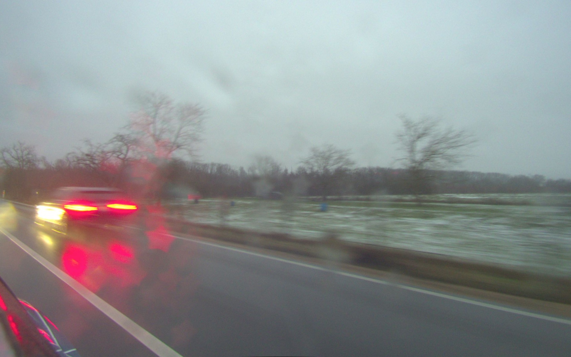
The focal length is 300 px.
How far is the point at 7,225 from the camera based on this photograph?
11.4 metres

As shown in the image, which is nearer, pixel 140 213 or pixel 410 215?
pixel 140 213

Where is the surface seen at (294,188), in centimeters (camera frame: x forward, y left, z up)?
(7432, -346, -264)

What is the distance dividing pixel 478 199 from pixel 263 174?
34.6m

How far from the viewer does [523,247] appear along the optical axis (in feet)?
37.7

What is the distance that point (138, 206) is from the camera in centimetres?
827

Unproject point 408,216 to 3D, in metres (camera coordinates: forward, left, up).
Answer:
(23.52, -10.12, -3.02)

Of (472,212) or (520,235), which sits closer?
(520,235)

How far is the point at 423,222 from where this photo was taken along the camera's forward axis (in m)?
20.5

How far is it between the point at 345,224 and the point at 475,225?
7833 mm

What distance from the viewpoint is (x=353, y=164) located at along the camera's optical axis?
4758 cm

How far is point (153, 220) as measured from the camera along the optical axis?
8.48m

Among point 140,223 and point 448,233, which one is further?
point 448,233

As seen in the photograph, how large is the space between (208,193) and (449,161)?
4713 centimetres

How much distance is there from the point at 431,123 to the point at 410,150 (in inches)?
185

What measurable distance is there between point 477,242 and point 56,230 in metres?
16.0

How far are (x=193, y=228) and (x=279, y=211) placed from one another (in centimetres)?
1510

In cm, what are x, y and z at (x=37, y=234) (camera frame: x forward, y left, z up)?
(938, 770, -176)

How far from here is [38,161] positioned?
189 ft

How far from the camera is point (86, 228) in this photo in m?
7.76

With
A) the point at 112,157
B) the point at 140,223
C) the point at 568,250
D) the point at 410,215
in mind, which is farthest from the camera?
the point at 112,157

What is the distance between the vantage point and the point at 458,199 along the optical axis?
40.6 metres

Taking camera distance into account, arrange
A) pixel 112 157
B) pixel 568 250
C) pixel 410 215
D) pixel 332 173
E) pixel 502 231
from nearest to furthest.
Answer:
1. pixel 568 250
2. pixel 502 231
3. pixel 410 215
4. pixel 112 157
5. pixel 332 173
